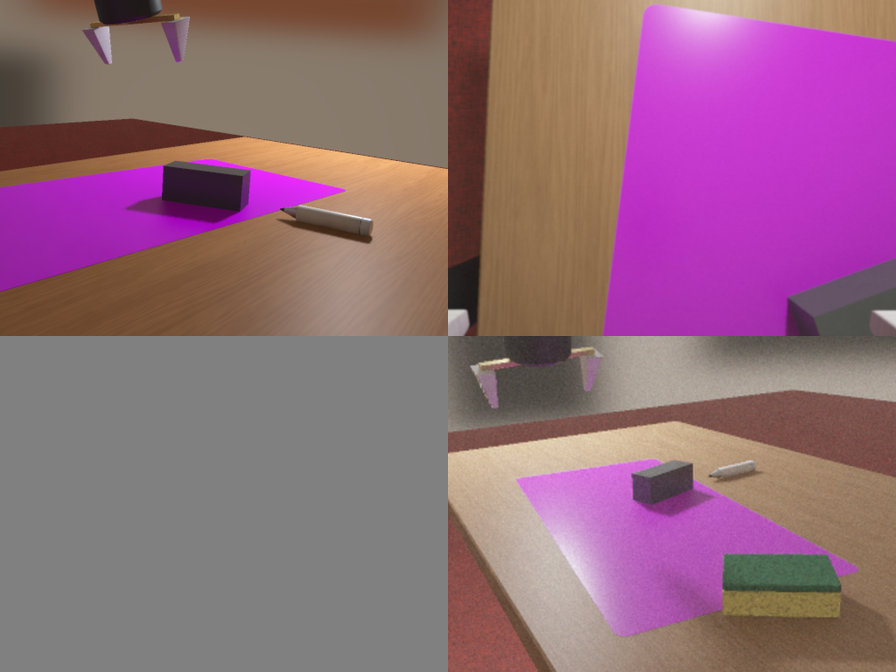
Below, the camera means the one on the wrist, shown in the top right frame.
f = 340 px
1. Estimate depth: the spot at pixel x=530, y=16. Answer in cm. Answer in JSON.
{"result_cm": 22.9}
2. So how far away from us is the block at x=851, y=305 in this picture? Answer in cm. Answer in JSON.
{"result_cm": 19.9}
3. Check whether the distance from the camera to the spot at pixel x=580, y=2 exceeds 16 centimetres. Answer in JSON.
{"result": true}
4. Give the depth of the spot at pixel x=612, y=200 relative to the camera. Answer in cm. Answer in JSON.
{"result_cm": 22.7}
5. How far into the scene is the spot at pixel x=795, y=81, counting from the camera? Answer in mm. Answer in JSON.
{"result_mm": 241}
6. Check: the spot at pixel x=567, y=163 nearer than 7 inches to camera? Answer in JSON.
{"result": false}
